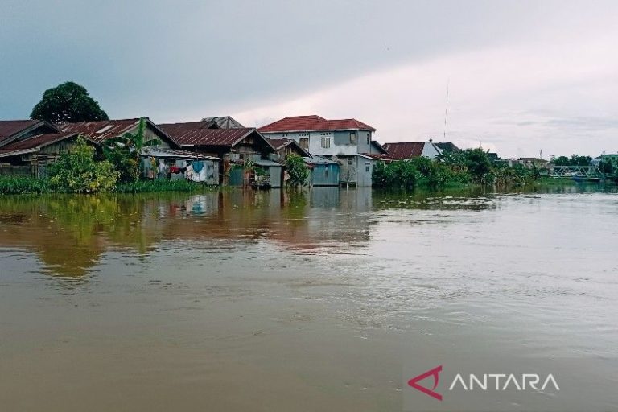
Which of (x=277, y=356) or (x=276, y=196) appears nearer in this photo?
(x=277, y=356)

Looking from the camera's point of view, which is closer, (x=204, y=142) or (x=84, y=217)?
(x=84, y=217)

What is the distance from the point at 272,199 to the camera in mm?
26359

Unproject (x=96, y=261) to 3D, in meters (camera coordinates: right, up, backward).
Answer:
(-3.21, -0.83, -9.07)

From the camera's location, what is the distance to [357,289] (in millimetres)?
7238

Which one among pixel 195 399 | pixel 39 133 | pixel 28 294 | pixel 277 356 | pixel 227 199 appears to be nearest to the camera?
pixel 195 399

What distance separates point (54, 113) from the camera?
165 ft

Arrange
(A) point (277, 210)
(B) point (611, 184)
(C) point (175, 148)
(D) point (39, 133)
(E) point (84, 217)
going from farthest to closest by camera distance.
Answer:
(B) point (611, 184)
(C) point (175, 148)
(D) point (39, 133)
(A) point (277, 210)
(E) point (84, 217)

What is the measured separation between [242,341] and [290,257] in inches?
176

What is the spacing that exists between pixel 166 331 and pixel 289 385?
1.66 m

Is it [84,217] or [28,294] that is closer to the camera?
[28,294]

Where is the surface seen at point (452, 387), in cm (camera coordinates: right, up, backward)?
(99, -125, -415)

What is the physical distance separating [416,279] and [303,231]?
5.88m

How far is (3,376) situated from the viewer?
4.23 meters

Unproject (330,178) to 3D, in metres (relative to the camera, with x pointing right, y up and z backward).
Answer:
(1.67, 2.17, -47.03)

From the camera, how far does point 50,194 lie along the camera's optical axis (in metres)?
25.8

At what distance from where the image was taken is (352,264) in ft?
29.6

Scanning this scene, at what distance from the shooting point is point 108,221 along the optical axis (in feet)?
49.1

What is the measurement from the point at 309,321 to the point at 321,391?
1692 mm

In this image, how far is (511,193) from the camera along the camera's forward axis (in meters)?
38.3

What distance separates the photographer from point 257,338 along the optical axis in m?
5.20

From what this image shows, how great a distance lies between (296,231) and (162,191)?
1835cm

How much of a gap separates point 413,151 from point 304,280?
53.2 meters
